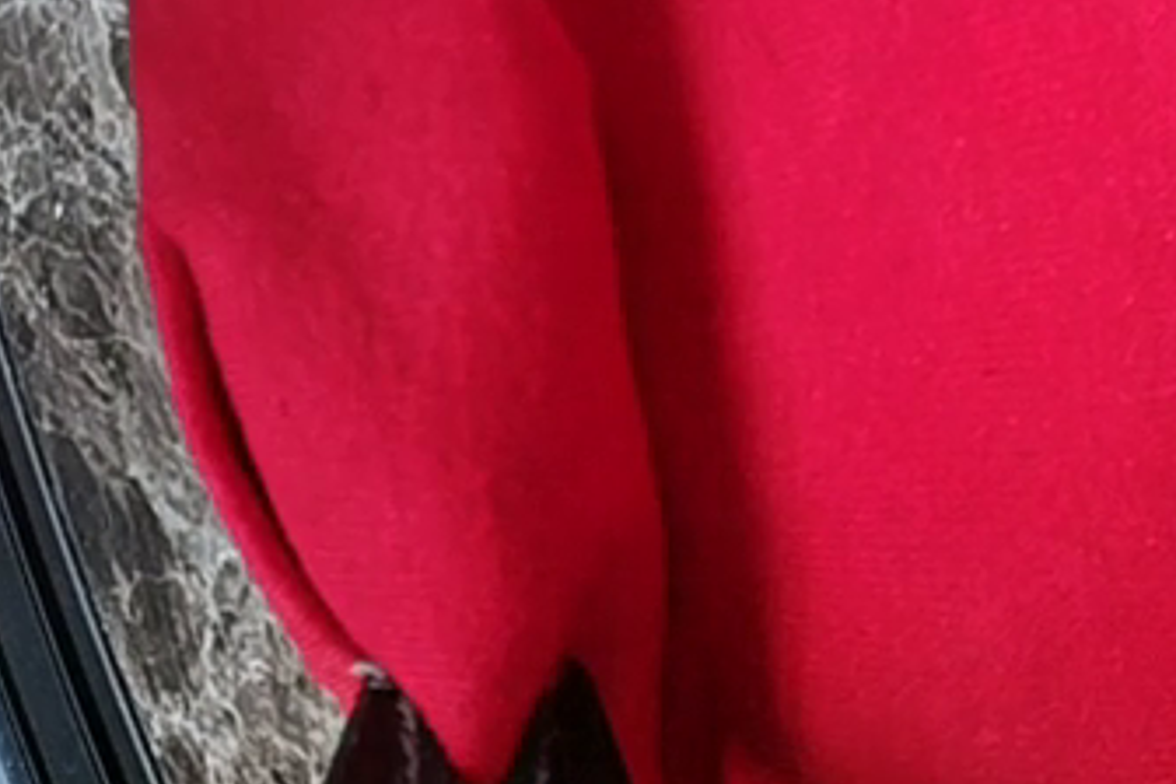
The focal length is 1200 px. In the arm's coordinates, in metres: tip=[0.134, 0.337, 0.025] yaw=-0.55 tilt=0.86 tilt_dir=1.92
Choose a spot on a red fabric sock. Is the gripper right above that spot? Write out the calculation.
Red fabric sock: at (950, 285)
Where the gripper would land: (587, 678)
Error right in the picture ≈ 0.027 m
Error up in the picture ≈ 0.032 m
Picture right, in the arm's axes = (cos(yaw), sin(yaw)) = (cos(-0.55), sin(-0.55)) = (0.853, -0.523)
Picture up, in the arm's axes = (-sin(yaw), cos(yaw)) = (0.523, 0.853)
Move = error right × picture right + error up × picture up = 0.027 × (0.853, -0.523) + 0.032 × (0.523, 0.853) = (0.040, 0.013) m
Goal = tip + move = (0.134, 0.337) + (0.040, 0.013) = (0.174, 0.350) m
Distance to move = √(0.040² + 0.013²) = 0.042 m
Lined up (within 0.02 m)? 0.042 ≥ 0.02, so no
